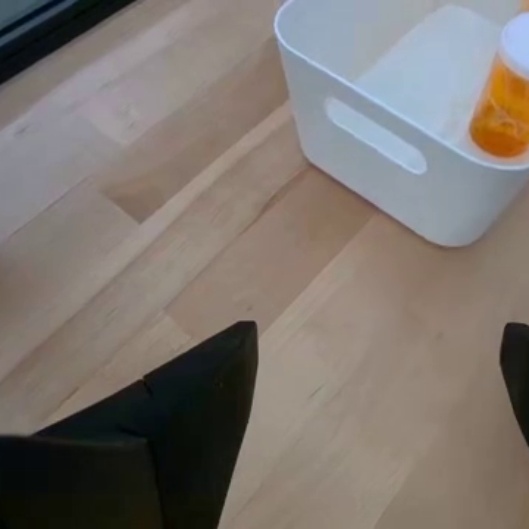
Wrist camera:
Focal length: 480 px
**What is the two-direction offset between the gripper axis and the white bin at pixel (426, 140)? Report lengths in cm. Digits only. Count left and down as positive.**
(-2.7, -3.9)

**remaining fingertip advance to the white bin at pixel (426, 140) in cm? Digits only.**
10.3

